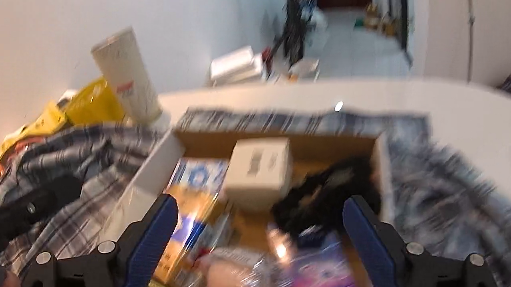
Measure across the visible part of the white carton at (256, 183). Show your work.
Actual span ≈ 6.7 cm
Edges: (251, 212), (264, 138)
Span in pixels = √((264 - 251)² + (212 - 138)²) = 75 px
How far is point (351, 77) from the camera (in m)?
1.816
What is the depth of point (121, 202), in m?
0.204
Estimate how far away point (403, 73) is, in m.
1.710
